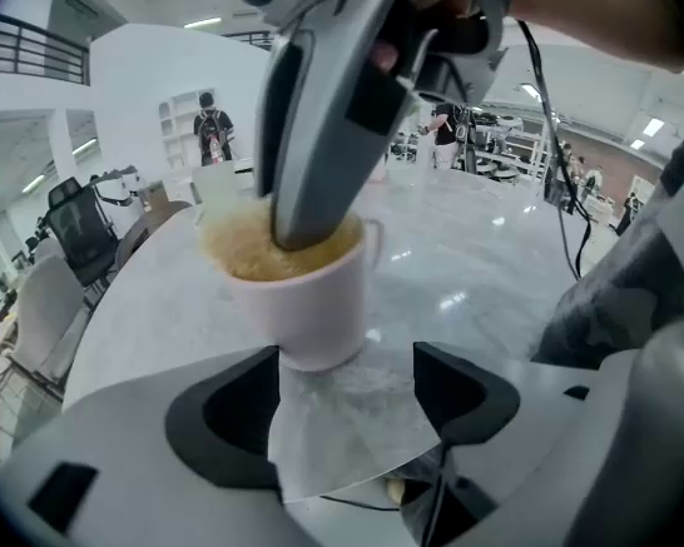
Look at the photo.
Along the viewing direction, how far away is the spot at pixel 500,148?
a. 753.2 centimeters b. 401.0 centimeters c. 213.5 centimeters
c.
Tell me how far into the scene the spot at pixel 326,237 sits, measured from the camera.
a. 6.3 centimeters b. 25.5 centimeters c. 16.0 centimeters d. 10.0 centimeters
d.
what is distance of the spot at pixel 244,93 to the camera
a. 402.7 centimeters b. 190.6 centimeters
b.
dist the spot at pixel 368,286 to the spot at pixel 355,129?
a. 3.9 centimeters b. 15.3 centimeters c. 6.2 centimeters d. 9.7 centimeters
b.
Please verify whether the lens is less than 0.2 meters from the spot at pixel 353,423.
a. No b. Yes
b.
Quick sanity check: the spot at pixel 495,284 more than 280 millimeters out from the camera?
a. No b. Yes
a.
